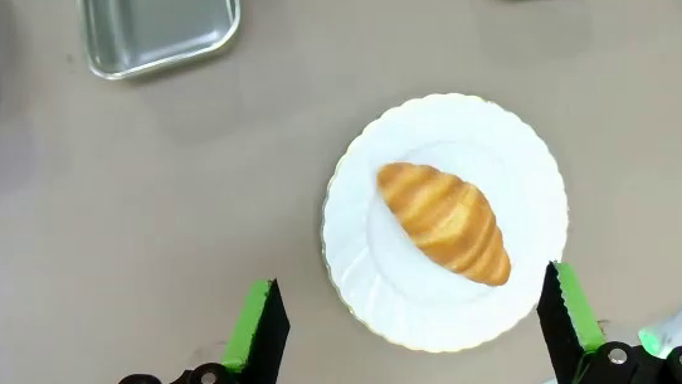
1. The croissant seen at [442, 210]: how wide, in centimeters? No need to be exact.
Roughly 7 centimeters.
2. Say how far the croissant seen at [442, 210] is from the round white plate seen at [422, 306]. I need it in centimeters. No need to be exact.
Looks like 9 centimeters.
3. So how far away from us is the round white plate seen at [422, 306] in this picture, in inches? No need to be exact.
The round white plate seen at [422, 306] sits about 15 inches away.
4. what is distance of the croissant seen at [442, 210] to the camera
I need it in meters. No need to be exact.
I'd say 0.36 meters.
